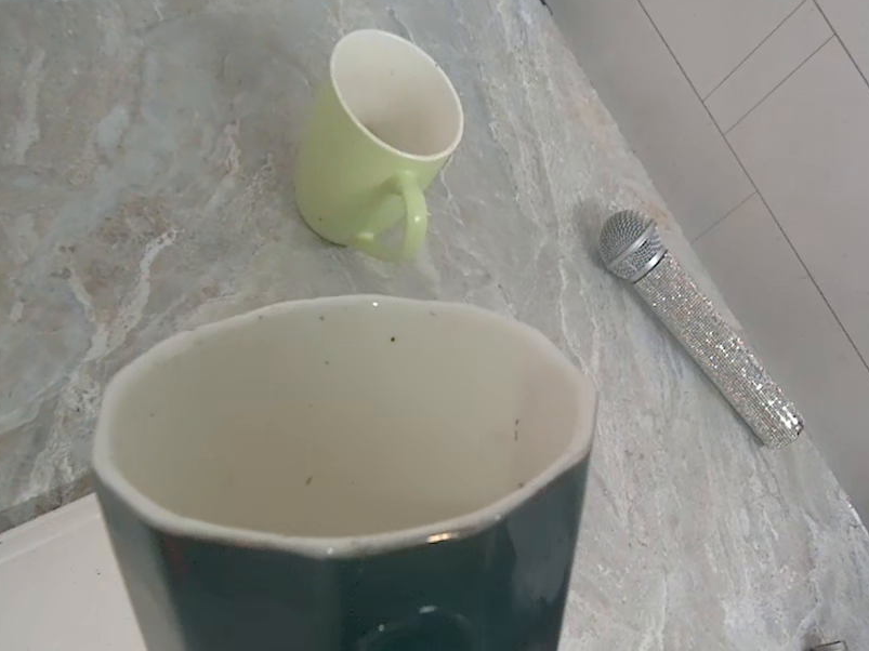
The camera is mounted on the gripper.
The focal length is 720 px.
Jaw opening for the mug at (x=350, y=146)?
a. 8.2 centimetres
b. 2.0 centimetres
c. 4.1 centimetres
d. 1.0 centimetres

a. 8.2 centimetres

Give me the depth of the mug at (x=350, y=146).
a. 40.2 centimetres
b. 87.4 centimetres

a. 40.2 centimetres

